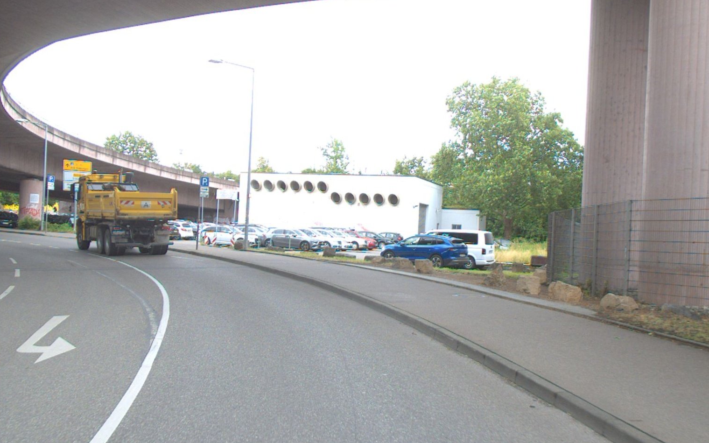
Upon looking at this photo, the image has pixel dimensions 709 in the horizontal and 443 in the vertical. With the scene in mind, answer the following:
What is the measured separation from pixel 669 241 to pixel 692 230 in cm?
50

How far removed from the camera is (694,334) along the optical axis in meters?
9.85

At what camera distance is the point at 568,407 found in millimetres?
6413

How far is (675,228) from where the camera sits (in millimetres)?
15495

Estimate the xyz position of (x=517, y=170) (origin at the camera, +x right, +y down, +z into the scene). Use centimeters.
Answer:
(1690, -509, 7799)

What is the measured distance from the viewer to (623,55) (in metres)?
20.8

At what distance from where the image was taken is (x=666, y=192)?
15.6 metres

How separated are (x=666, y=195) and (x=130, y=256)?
22.4 metres

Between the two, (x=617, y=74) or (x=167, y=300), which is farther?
(x=617, y=74)

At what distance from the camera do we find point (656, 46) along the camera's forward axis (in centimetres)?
1619

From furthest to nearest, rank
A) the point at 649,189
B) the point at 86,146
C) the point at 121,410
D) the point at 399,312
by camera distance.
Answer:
the point at 86,146 → the point at 649,189 → the point at 399,312 → the point at 121,410

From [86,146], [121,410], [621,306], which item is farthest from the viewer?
[86,146]

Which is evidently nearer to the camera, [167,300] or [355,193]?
[167,300]

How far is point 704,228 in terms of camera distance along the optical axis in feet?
50.1

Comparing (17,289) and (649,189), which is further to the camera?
(17,289)

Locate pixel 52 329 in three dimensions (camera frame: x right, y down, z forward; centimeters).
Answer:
(-442, 151, 1109)

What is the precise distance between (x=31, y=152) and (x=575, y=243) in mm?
59494

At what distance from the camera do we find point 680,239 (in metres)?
15.4

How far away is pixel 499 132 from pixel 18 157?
153ft

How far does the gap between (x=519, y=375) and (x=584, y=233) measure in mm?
13020

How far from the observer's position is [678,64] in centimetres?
1541

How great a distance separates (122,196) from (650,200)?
20.9 m

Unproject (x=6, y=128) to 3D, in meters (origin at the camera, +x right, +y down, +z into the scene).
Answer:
(-26.29, -6.69, 57.43)
